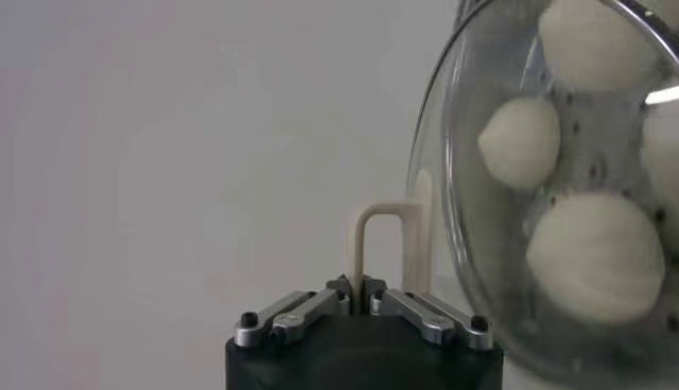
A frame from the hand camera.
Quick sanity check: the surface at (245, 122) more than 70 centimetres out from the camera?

No.

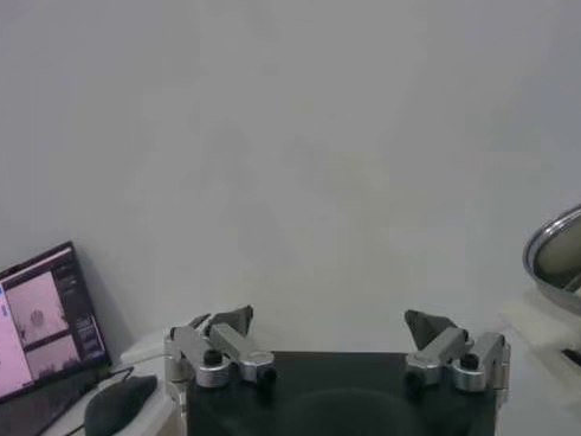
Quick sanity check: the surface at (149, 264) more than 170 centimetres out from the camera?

No.

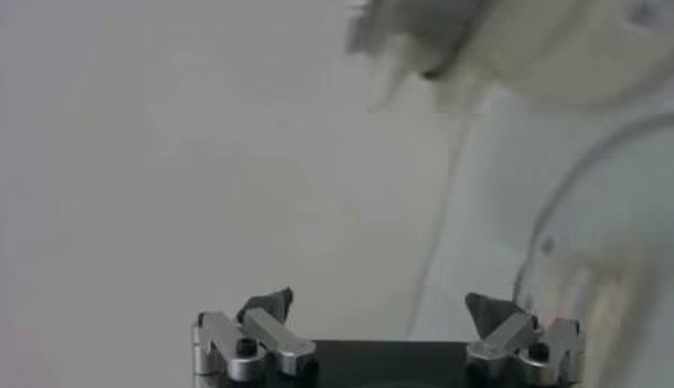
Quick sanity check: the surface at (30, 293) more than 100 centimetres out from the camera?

No.

